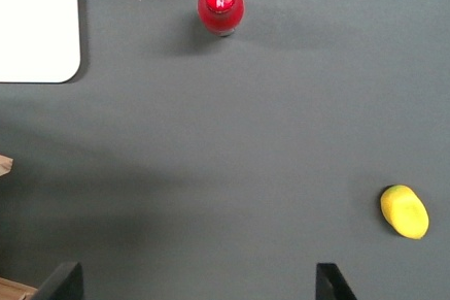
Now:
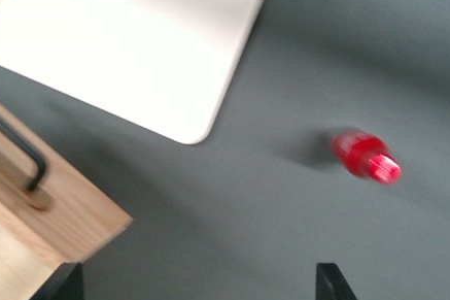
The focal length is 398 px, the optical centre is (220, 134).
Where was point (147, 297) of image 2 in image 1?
[99, 246]
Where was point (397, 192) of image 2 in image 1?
[286, 42]
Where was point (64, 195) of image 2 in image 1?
out of view
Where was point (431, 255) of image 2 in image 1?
[342, 90]
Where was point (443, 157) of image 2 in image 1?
out of view
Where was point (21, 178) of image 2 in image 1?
out of view
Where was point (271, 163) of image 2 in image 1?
[156, 65]
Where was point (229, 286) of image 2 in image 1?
[169, 202]
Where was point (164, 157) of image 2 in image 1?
[52, 104]
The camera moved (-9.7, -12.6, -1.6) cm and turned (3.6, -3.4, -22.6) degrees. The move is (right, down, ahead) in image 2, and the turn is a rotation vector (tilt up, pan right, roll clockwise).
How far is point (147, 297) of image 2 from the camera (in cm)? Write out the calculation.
Match in image 1: (99, 246)
Lens distortion: small
Corrected for the turn = (99, 246) rotated by (-3.6, 3.4, 22.6) degrees = (84, 220)
Parallax in y = 220 − 297 = -77 px
Pixels from centre = 220 − 134 = 86 px
Depth = (focal length × move down − pixels from centre × move ahead) ÷ parallax = (398 × (-12.6) − 86 × (-1.6)) ÷ (-77) = (-5014.8 − (-137.6)) ÷ (-77) = -4877.2 ÷ (-77) = 63.3 cm
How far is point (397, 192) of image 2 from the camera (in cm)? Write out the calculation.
Match in image 1: (286, 42)
Lens distortion: small
Corrected for the turn = (286, 42) rotated by (-3.6, 3.4, 22.6) degrees = (335, 103)
Parallax in y = 103 − 192 = -89 px
Pixels from centre = 103 − 134 = -31 px
Depth = (focal length × move down − pixels from centre × move ahead) ÷ parallax = (398 × (-12.6) − (-31) × (-1.6)) ÷ (-89) = (-5014.8 − 49.6) ÷ (-89) = -5064.4 ÷ (-89) = 56.9 cm
